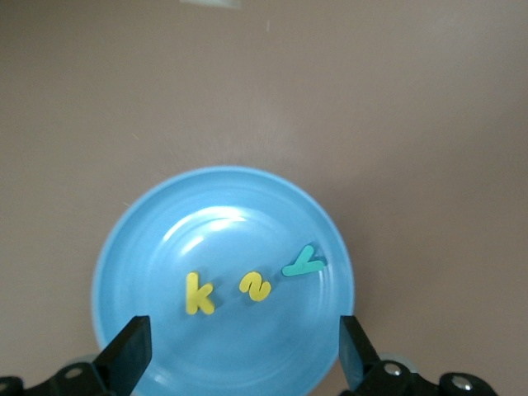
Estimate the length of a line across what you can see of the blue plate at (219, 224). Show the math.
Real span ≈ 20.1 cm
Edges: (93, 281), (352, 281)
Apparent span = 352 - 93 = 259 px
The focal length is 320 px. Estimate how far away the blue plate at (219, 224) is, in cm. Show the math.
Depth = focal length × real span / apparent span = 320 × 20.1 / 259 = 24.8 cm
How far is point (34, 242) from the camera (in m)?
0.257
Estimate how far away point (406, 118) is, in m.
0.295
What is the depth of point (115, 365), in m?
0.116
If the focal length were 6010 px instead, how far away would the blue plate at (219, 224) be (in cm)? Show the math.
Depth = focal length × real span / apparent span = 6010 × 20.1 / 259 = 466.4 cm
